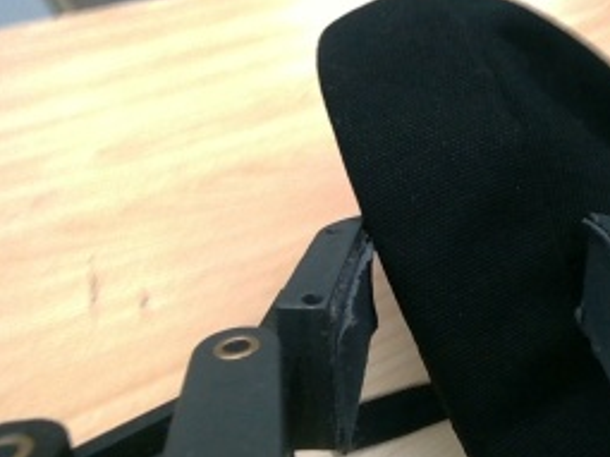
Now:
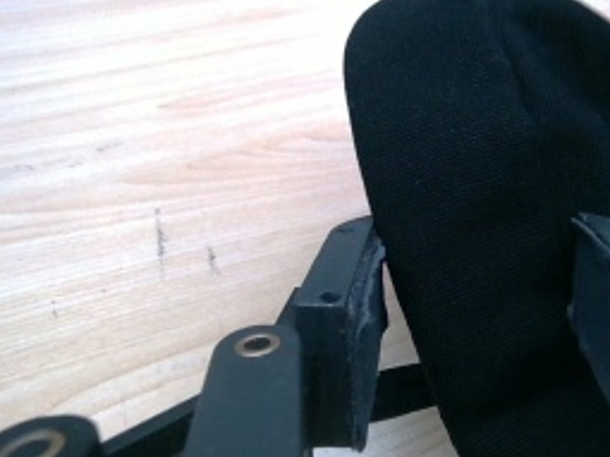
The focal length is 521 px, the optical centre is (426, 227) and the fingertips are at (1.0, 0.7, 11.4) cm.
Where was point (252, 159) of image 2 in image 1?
[185, 199]
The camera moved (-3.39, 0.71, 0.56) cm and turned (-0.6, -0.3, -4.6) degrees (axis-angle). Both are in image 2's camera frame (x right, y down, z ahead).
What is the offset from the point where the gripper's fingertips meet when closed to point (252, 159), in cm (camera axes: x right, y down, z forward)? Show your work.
Match in image 1: (185, 199)
Lens distortion: small
Corrected for the turn = (185, 199) rotated by (0.6, 0.3, 4.6) degrees = (191, 175)
Shift in x = 191 - 252 = -61 px
Pixels from centre = 191 - 426 = -235 px
Depth = (focal length × move right - pixels from centre × move ahead) / shift = (521 × (-3.39) - (-235) × 0.56) / (-61) = (-1766.19 - (-131.6)) / (-61) = -1634.59 / (-61) = 26.8 cm
Right of the camera = (x - centre x) × depth / focal length = (252 - 426) × 26.8 / 521 = -9.0 cm
Down from the camera = (y - centre y) × depth / focal length = (159 - 227) × 26.8 / 521 = -3.5 cm
Offset = (right, down, depth) - fingertips = (-9.0, -3.5, 26.8) - (1.0, 0.7, 11.4) = (-10.0, -4.2, 15.4) cm
Would closing now pinch that exact spot? no
